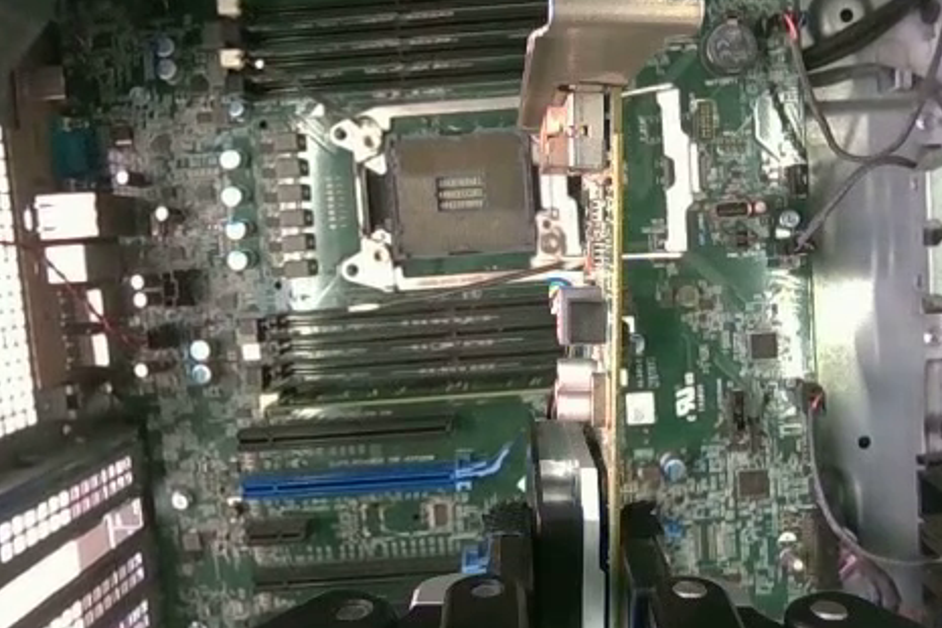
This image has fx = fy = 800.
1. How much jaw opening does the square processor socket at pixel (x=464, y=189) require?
around 2.2 inches
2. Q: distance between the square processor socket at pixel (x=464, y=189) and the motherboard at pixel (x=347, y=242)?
around 2.1 inches
